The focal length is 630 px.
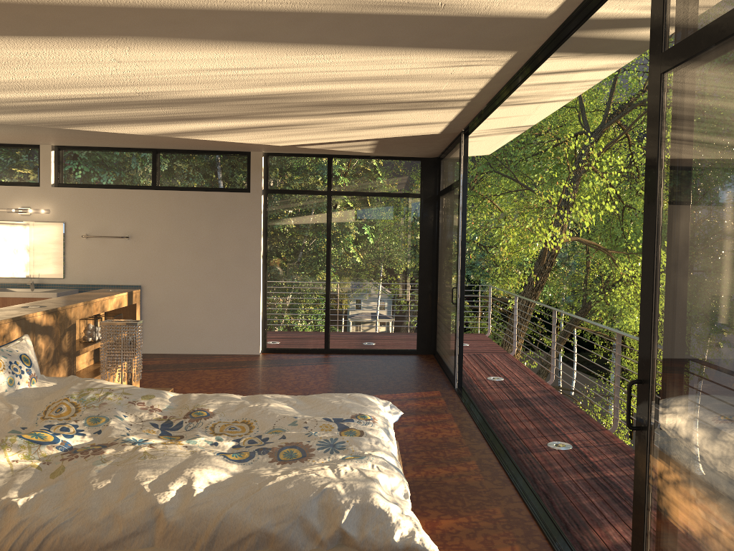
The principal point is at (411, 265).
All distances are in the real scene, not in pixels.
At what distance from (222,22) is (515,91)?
8.40 ft

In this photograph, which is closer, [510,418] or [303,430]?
[303,430]

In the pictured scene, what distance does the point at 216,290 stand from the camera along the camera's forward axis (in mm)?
7722

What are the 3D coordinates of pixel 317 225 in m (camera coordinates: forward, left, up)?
(7.89, 1.17, 0.50)

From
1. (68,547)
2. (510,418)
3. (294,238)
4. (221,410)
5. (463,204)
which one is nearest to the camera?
(68,547)

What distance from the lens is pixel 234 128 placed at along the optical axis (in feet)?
14.6

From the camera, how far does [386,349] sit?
802cm

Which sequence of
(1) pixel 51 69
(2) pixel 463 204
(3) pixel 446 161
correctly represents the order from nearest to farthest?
(1) pixel 51 69 → (2) pixel 463 204 → (3) pixel 446 161

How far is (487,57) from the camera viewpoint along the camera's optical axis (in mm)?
3445

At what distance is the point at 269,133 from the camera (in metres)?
4.81

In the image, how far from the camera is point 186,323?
7707 millimetres

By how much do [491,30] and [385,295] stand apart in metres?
5.29

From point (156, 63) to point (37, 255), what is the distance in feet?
19.1

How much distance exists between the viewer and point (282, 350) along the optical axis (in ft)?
26.0

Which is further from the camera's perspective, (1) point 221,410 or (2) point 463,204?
(2) point 463,204

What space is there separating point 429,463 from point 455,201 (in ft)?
9.92

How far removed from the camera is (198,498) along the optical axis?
2.06 meters

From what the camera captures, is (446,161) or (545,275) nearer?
(446,161)

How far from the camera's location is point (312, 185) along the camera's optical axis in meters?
7.86

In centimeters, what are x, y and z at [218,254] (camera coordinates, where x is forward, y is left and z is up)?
(771, 234, 14)

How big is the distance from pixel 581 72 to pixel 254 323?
5.11 meters

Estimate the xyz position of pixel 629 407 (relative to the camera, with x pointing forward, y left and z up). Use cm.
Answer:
(208, -72, -47)

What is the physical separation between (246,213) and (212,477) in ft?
19.0
